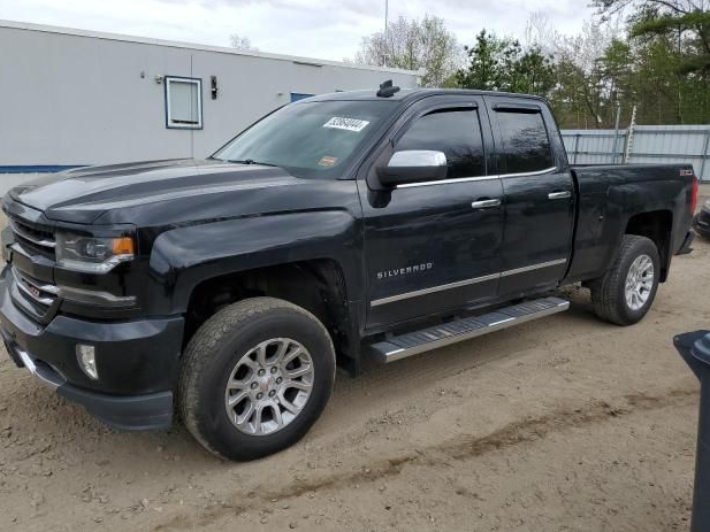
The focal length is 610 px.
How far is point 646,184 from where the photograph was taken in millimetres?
5393

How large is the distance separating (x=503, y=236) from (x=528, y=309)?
28.2 inches

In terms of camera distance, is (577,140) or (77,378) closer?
(77,378)

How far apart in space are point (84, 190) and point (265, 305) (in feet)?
3.49

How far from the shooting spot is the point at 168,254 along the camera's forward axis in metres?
2.75

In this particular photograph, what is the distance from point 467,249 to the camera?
157 inches

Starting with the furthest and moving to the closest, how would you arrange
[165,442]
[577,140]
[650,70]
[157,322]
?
[650,70] → [577,140] → [165,442] → [157,322]

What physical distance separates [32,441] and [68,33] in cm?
1199

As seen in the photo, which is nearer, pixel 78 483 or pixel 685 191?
pixel 78 483

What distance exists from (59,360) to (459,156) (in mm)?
2692

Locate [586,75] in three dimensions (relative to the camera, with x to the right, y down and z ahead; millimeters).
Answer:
(12375, -10221, 32650)

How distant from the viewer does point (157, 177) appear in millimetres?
3225

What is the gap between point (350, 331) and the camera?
350 cm

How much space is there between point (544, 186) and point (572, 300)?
2343 millimetres

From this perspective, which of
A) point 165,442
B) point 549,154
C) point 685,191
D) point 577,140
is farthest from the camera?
point 577,140

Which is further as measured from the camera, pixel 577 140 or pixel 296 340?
pixel 577 140

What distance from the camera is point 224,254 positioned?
114 inches

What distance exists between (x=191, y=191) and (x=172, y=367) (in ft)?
2.82

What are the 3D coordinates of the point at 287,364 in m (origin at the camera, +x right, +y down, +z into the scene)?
(-0.36, 0.53, 3.24)

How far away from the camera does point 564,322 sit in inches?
227

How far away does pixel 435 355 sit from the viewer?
482 cm

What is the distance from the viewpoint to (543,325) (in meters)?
5.68

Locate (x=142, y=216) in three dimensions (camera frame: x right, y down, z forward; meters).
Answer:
(-0.96, -0.22, 2.73)
